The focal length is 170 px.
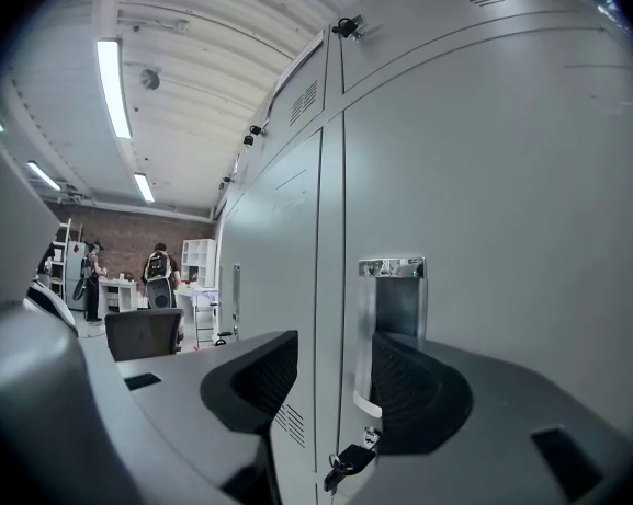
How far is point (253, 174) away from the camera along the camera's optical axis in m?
0.336

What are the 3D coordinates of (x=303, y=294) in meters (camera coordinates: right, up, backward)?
(-0.012, -0.038, -0.147)

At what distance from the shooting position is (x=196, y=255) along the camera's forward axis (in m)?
3.374

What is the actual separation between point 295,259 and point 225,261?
0.395 metres

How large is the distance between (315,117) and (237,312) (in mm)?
342

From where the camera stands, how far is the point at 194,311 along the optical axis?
2.311 metres

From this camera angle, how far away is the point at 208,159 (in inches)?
84.02

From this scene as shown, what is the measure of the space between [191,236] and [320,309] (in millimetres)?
4494

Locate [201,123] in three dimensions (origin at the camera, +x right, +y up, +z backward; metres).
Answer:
(-1.402, 1.519, -1.466)

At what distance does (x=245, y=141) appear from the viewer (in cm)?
33.0

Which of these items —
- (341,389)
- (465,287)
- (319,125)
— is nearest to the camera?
(465,287)

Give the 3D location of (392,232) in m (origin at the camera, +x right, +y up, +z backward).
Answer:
(0.043, 0.011, -0.088)

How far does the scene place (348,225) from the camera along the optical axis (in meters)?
0.114

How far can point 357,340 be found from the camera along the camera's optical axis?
9.9 centimetres

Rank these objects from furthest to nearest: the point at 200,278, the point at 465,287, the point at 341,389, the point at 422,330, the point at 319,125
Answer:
the point at 200,278
the point at 319,125
the point at 341,389
the point at 422,330
the point at 465,287

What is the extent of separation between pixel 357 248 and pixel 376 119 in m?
0.100

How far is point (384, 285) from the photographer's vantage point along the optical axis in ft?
0.289

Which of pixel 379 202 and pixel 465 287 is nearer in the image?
pixel 465 287

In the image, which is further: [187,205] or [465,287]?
[187,205]

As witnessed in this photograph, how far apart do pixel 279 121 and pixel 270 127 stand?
4.9 centimetres

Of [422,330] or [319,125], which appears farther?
[319,125]

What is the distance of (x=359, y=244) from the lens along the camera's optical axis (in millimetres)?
105

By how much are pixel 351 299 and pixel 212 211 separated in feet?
14.249
